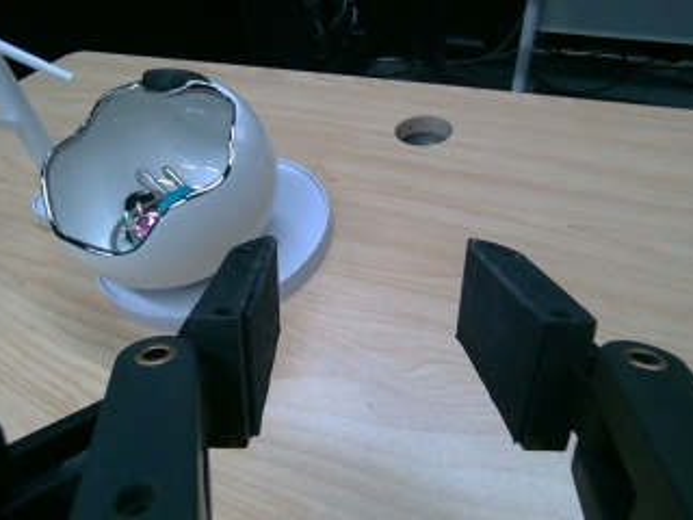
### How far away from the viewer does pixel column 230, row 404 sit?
Roughly 7.9cm from the viewpoint.

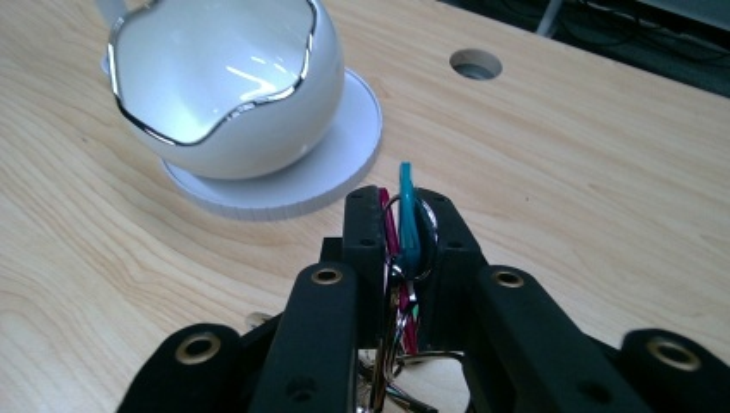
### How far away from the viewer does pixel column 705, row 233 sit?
Roughly 25.6cm from the viewpoint.

